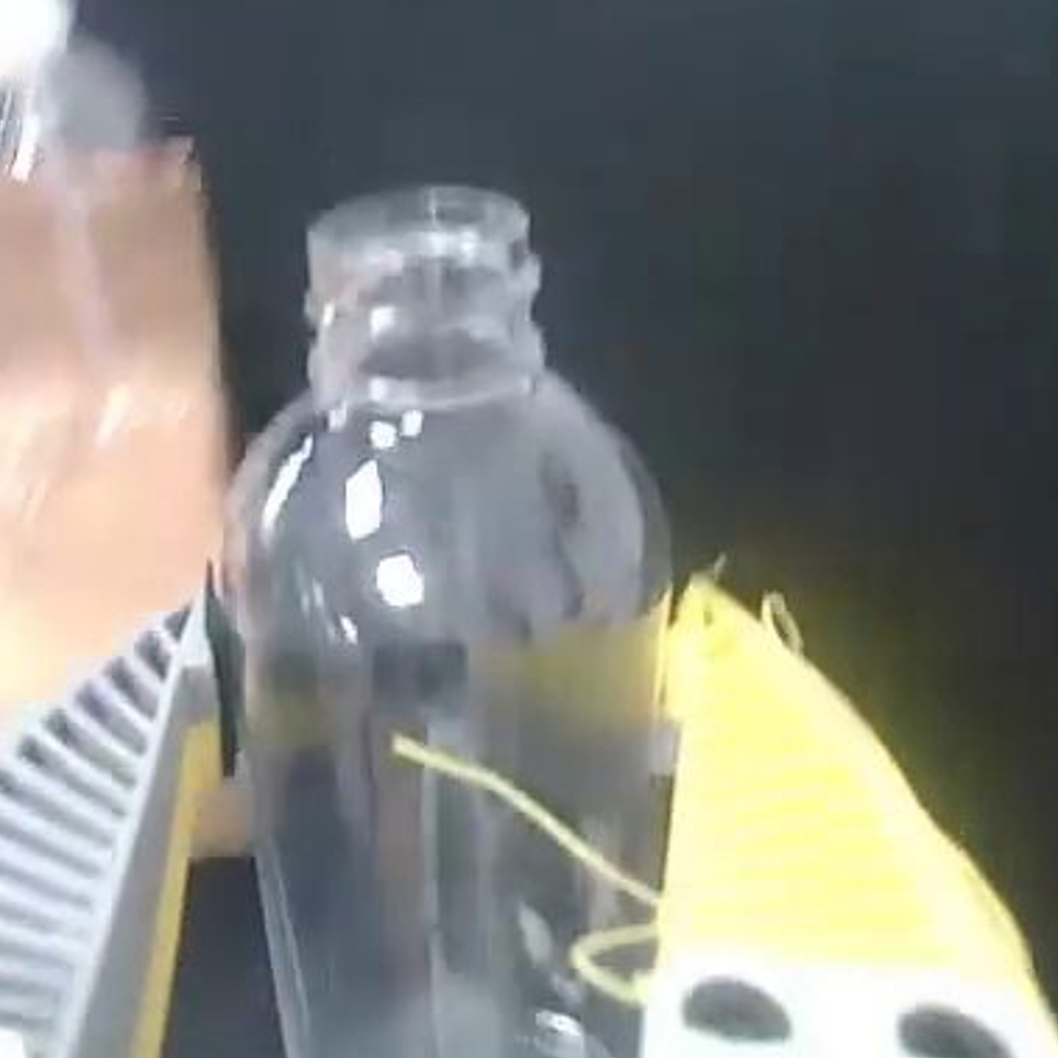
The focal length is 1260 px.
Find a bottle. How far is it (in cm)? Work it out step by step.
Location: (445, 579)
Edges: (244, 644), (657, 644)
Span in pixels = 657 - 244 = 413 px
Actual span ~ 3.7 cm
Depth = focal length * actual span / span in pixels = 1260 * 3.7 / 413 = 11.3 cm
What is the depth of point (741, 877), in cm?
8.9
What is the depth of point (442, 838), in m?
0.113
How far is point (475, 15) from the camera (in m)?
0.453
